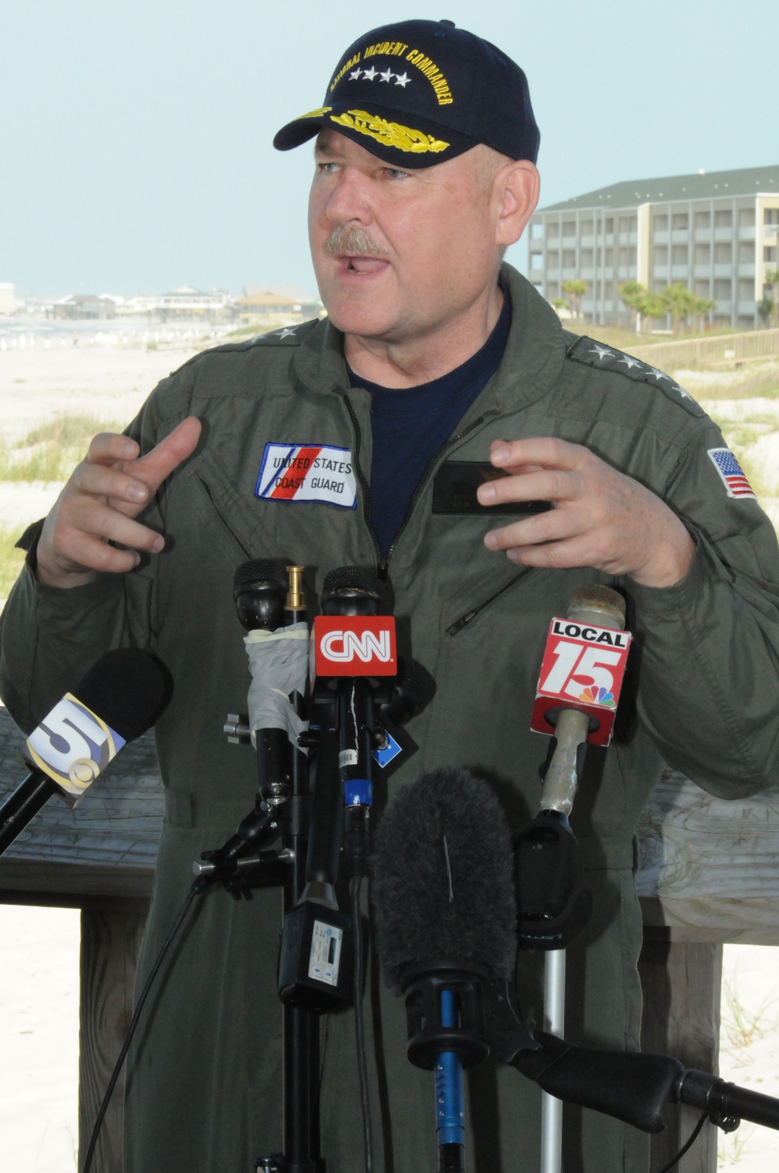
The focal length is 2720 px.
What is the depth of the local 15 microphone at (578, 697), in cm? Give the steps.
Opposite edges: (598, 584), (552, 810)
True span across the view ~ 15.3 cm
Span in pixels = sqrt((598 - 552)**2 + (810 - 584)**2) = 231 px
Depth = focal length * true span / span in pixels = 2720 * 15.3 / 231 = 180.2 cm
